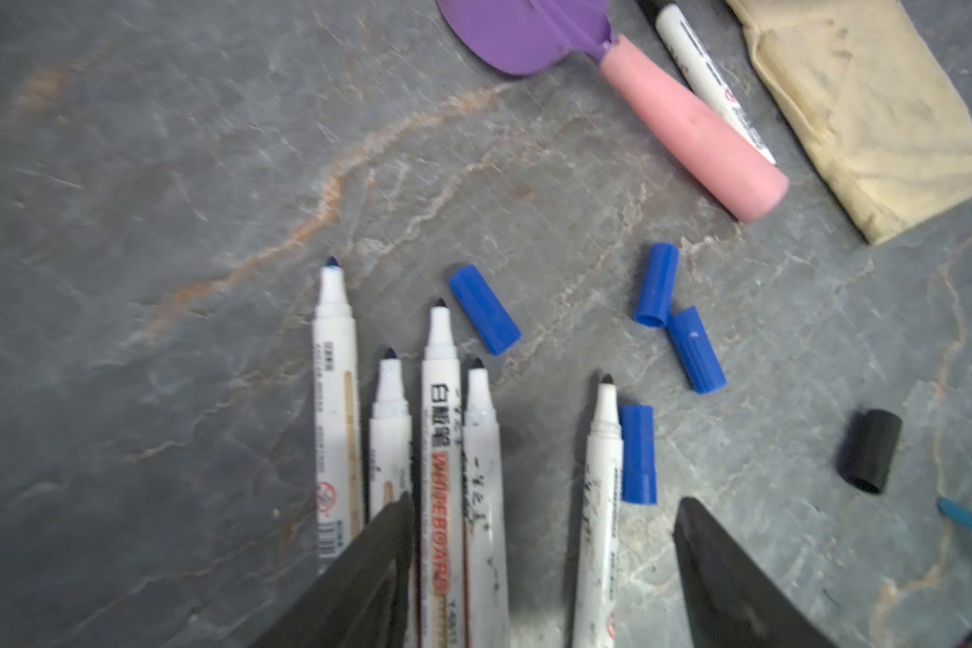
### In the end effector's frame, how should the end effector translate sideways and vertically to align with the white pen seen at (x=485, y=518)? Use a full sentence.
In the end effector's frame, pointing the fingers straight at the white pen seen at (x=485, y=518) calls for a shift of 16 mm left and 27 mm down.

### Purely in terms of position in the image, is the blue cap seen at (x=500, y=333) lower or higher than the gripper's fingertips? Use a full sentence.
In the image, the blue cap seen at (x=500, y=333) appears higher than the gripper's fingertips.

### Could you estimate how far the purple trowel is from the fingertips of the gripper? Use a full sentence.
The purple trowel is located 188 mm from the end effector's fingertips.

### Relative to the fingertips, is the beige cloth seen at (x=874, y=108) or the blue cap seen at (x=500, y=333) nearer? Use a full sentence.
The hand is nearer to either the beige cloth or the blue cap seen at (x=500, y=333), and that one is the blue cap.

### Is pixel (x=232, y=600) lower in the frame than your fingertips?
Yes.

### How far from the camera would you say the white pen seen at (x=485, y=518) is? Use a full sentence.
The white pen seen at (x=485, y=518) appears at a camera distance of 126 mm.

